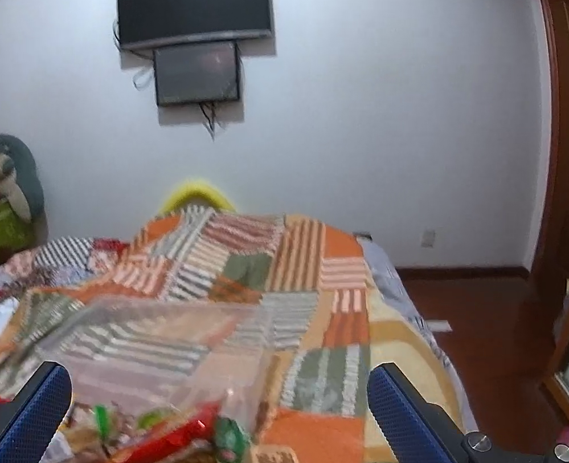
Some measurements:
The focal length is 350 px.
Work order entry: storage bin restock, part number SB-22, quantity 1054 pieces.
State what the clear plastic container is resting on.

The bed with the patterned cover

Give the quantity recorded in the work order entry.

The recorded quantity is 1054 pieces.

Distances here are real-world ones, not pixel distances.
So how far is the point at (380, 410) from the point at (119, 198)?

The distance is about 6.1 feet.

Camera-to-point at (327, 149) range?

Looks like 5.7 feet.

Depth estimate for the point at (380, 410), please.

Roughly 0.3 feet from the viewpoint.

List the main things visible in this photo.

A bed with a multicoloured cover, a clear plastic bin, colourful packages, two dark wall-mounted panels, a plush toy, a yellow curved object and part of the gripper are in view.

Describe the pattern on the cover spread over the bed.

It is a patchwork of striped and plain blocks in orange, green, beige and white.

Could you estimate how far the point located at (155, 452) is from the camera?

It's 0.6 feet away.

